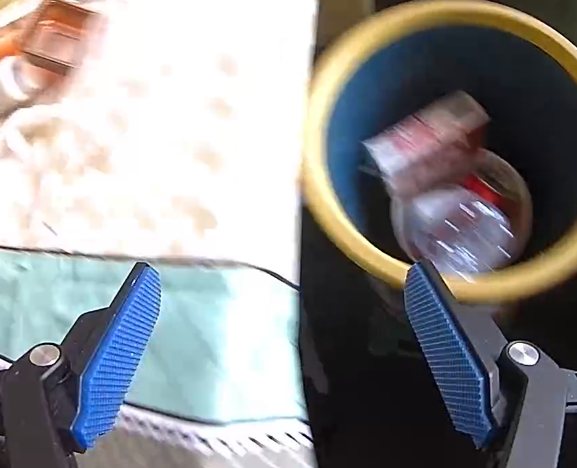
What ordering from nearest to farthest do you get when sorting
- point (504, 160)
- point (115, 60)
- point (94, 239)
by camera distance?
point (94, 239), point (115, 60), point (504, 160)

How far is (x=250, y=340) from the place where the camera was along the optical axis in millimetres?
218

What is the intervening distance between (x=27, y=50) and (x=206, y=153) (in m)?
0.205

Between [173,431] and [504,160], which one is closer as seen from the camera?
[173,431]

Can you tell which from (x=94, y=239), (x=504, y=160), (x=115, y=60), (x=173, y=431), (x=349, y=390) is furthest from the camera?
(x=349, y=390)

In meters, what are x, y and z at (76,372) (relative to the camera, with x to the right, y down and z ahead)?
(-0.042, 0.029, 0.074)

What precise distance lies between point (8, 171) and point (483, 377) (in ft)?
1.220

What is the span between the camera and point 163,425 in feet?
0.647

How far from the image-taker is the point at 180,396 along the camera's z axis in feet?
0.656

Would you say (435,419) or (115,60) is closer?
(115,60)

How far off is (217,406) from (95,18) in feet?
1.174

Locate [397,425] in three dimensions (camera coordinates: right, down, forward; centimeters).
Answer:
(21.4, 38.7, 75.8)

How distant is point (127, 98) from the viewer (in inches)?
11.21

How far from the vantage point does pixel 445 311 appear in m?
0.093

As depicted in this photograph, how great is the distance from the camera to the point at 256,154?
0.799 feet

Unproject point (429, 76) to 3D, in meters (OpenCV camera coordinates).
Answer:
(0.129, -0.138, 0.347)

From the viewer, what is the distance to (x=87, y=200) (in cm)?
26.3

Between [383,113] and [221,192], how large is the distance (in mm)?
203

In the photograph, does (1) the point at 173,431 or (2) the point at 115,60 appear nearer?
(1) the point at 173,431

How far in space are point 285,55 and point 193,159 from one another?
4.01 inches

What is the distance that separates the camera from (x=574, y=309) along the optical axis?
691 mm

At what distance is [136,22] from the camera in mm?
320

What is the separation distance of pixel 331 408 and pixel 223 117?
716 millimetres
